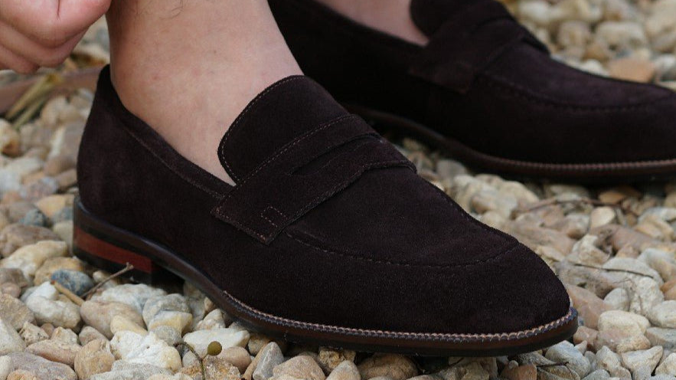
**Question:** open gripper how much for the brown suede loafer near (311, 230) (cm)?
**Answer:** approximately 11.9cm

**Question:** What's the end-to-end length of the brown suede loafer near (311, 230) (cm)?
**Answer:** approximately 26.9cm

**Question:** What distance is there between the shoe sole near (303, 332) and the brown suede loafer near (311, 230) (cm)?
**Answer:** approximately 5.2cm

